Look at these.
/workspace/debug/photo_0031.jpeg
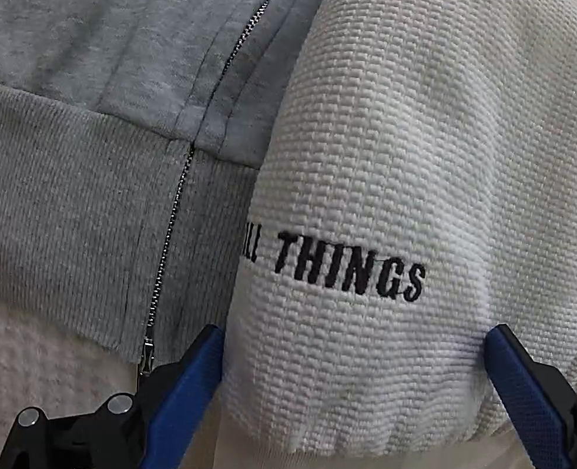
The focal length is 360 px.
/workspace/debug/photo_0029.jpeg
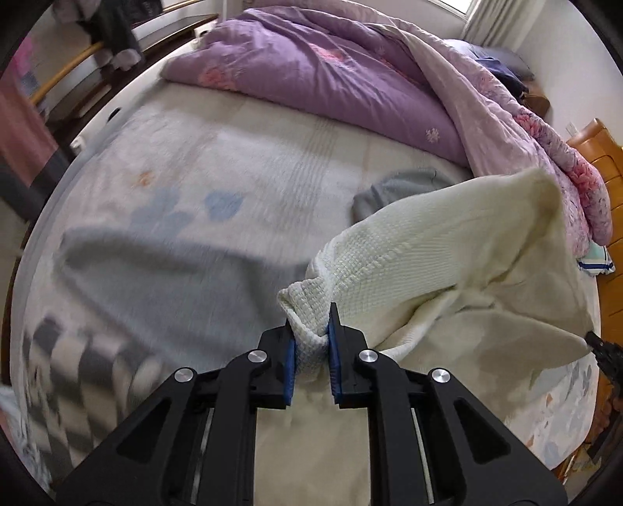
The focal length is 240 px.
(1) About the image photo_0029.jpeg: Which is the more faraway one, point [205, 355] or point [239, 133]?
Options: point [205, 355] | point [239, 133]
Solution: point [239, 133]
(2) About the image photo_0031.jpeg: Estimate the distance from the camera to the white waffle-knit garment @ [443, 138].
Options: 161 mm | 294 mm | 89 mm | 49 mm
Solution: 89 mm
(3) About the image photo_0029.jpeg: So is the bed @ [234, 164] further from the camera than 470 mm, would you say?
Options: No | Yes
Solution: No
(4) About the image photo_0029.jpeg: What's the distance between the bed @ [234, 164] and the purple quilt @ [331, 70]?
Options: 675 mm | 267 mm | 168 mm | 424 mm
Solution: 267 mm
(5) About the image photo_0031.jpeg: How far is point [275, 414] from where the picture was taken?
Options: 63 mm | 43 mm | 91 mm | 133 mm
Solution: 91 mm
